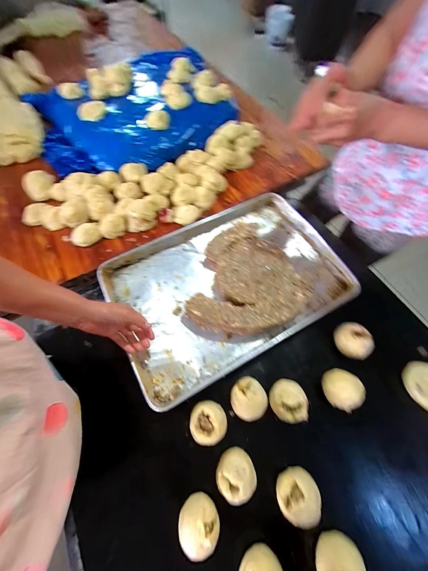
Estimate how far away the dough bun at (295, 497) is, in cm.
39.8
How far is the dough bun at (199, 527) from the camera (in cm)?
38.5
